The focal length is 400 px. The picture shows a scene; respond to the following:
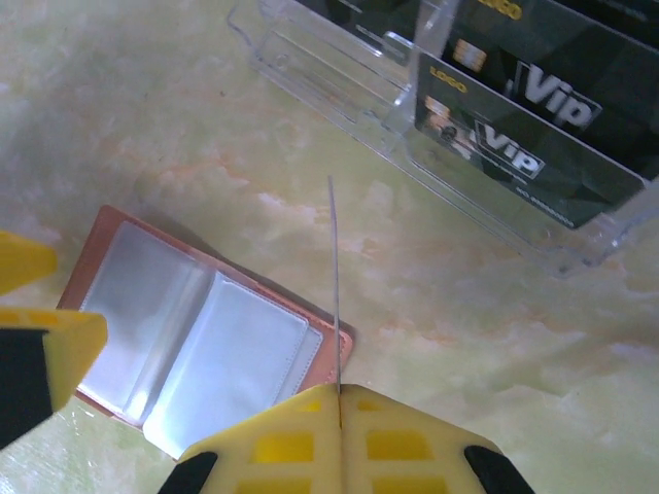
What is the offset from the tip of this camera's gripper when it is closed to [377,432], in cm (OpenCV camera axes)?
(0.6, -0.4, -2.2)

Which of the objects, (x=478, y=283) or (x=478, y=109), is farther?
(x=478, y=283)

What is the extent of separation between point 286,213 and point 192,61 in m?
0.114

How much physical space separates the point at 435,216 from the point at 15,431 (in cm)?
18.9

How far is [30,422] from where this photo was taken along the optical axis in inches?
5.80

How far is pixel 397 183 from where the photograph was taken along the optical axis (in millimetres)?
197

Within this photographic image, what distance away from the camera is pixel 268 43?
0.737 ft

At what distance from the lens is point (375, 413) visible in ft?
0.250

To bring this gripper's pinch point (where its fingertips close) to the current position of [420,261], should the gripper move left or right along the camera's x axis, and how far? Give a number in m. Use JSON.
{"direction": "right", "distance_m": 0.040}

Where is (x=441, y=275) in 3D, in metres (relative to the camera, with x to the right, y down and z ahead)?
(0.051, 0.013, 0.187)

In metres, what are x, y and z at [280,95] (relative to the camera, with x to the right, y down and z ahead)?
(-0.028, -0.084, 0.219)

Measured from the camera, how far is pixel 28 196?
264mm

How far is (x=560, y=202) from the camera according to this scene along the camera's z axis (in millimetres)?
160

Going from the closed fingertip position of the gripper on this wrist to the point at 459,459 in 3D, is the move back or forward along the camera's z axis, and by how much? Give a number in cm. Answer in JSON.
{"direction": "back", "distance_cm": 3.3}

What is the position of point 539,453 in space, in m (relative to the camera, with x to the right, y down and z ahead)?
(0.088, 0.087, 0.169)

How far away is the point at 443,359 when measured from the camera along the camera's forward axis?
18.3 centimetres

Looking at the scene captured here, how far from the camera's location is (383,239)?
0.196m

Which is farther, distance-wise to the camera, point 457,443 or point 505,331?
point 505,331

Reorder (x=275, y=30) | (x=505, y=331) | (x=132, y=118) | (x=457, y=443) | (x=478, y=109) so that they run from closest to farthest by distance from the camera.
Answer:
(x=457, y=443) < (x=478, y=109) < (x=505, y=331) < (x=275, y=30) < (x=132, y=118)

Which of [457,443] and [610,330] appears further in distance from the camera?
[610,330]

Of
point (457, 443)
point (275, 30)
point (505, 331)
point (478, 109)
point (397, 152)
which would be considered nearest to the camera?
point (457, 443)

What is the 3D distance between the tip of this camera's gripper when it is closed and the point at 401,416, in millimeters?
22

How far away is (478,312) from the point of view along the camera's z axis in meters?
0.181

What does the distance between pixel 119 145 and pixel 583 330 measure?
0.269 metres

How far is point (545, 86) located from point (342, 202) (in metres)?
0.102

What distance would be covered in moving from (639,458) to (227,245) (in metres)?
0.209

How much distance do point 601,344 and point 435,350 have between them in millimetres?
68
